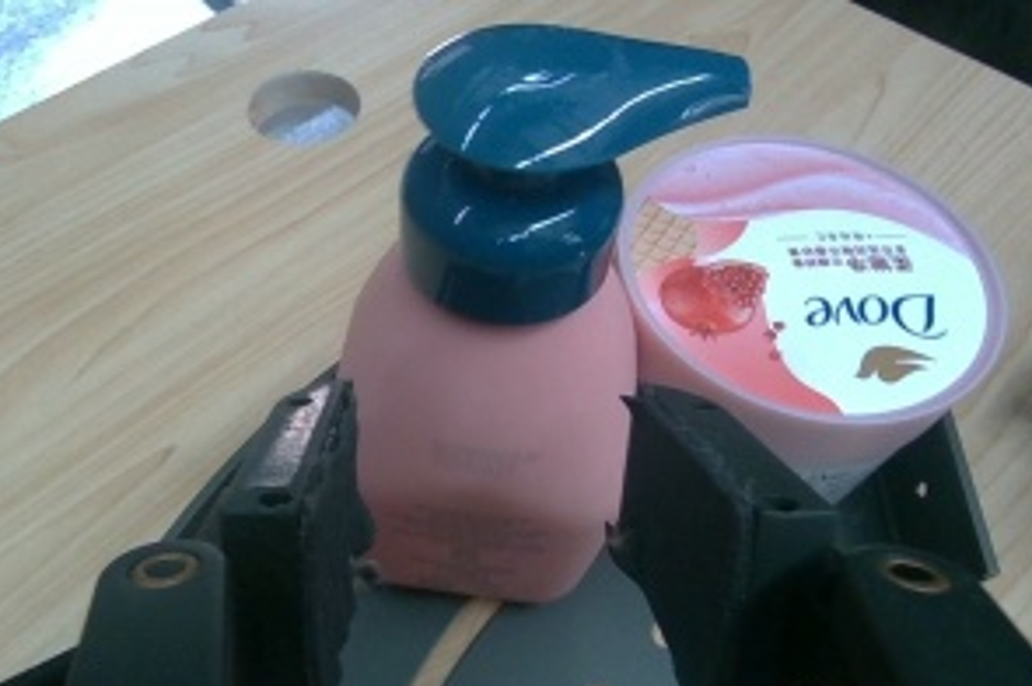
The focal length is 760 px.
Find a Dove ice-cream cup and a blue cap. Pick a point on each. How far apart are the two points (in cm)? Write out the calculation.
Dove ice-cream cup: pixel (816, 292), depth: about 18.8 cm
Blue cap: pixel (540, 96), depth: about 11.1 cm
Gap across the image: about 8.2 cm
Depth gap = 18.8 - 11.1 = 7.7 cm
Straight-line distance = sqrt(gap across the image^2 + depth gap^2) = sqrt(8.2^2 + 7.7^2) = 11.2 cm
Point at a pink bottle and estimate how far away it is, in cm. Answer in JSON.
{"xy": [488, 358], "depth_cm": 12.5}
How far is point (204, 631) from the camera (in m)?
0.063
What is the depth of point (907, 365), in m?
0.178
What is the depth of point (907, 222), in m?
0.200
